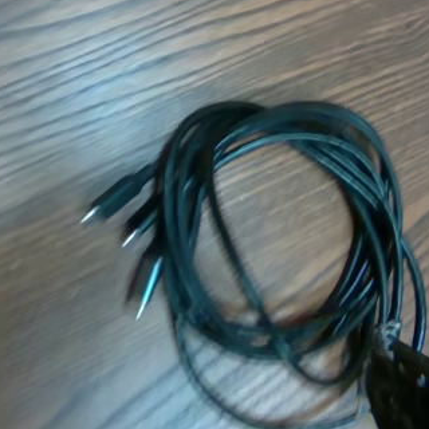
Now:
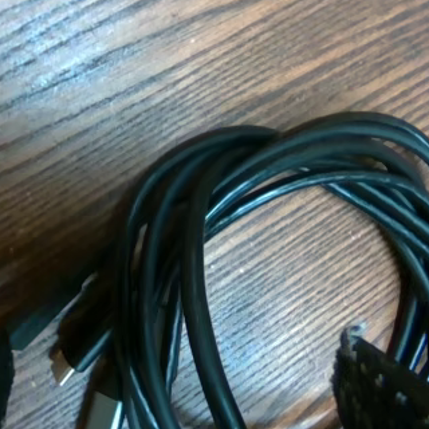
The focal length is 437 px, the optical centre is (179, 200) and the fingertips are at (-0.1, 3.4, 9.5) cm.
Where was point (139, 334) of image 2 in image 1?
[175, 208]
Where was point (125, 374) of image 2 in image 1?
[165, 236]
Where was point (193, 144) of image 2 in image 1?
[216, 110]
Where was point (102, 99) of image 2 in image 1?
[164, 82]
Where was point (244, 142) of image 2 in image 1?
[245, 111]
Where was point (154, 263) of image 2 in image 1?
[187, 169]
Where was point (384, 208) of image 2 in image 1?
[338, 166]
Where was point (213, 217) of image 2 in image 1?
[224, 151]
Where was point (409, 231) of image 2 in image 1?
[354, 180]
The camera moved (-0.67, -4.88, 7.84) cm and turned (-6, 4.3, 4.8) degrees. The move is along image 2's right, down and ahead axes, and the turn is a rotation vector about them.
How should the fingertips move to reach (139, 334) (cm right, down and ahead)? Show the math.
Same point in image 1: (175, 208)
Lens distortion: small
Without the rotation = (175, 208) rotated by (6, -4.3, -4.8) degrees = (141, 164)
Shift in y = 164 - 334 = -170 px
Pixels from centre = 164 - 200 = -36 px
Depth = (focal length * move down - pixels from centre * move ahead) / shift = (437 * (-4.88) - (-36) * 7.84) / (-170) = (-2132.56 - (-282.24)) / (-170) = -1850.32 / (-170) = 10.9 cm
Right of the camera = (x - centre x) * depth / focal length = (139 - 179) * 10.9 / 437 = -1.0 cm
Down from the camera = (y - centre y) * depth / focal length = (334 - 200) * 10.9 / 437 = 3.3 cm
From the fingertips = (right, down, depth) - fingertips = (-1.0, 3.3, 10.9) - (-0.1, 3.4, 9.5) = (-0.9, -0.1, 1.4) cm
Between the fingers? maybe
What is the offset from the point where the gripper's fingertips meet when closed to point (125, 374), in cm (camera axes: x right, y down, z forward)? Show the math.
Same point in image 1: (165, 236)
Lens distortion: small
Without the rotation = (165, 236) rotated by (6, -4.3, -4.8) degrees = (133, 193)
Shift in y = 193 - 374 = -181 px
Pixels from centre = 193 - 200 = -7 px
Depth = (focal length * move down - pixels from centre * move ahead) / shift = (437 * (-4.88) - (-7) * 7.84) / (-181) = (-2132.56 - (-54.88)) / (-181) = -2077.68 / (-181) = 11.5 cm
Right of the camera = (x - centre x) * depth / focal length = (125 - 179) * 11.5 / 437 = -1.4 cm
Down from the camera = (y - centre y) * depth / focal length = (374 - 200) * 11.5 / 437 = 4.6 cm
From the fingertips = (right, down, depth) - fingertips = (-1.4, 4.6, 11.5) - (-0.1, 3.4, 9.5) = (-1.3, 1.2, 2.0) cm
Between the fingers? no
